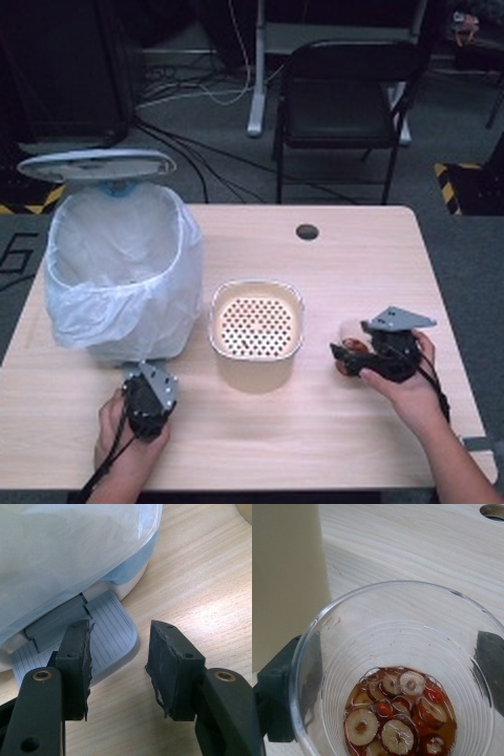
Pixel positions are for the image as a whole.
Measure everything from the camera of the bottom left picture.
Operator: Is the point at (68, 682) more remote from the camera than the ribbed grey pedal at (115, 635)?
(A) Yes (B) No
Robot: (B) No
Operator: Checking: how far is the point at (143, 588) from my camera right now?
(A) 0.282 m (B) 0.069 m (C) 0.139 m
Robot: (C) 0.139 m
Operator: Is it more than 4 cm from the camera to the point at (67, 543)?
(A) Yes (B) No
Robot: (A) Yes
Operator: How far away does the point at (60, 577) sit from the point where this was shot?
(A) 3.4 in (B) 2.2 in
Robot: (A) 3.4 in
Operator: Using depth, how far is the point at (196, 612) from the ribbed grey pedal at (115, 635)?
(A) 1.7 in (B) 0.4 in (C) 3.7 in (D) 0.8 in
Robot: (A) 1.7 in
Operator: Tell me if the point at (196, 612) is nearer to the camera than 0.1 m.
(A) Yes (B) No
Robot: (B) No
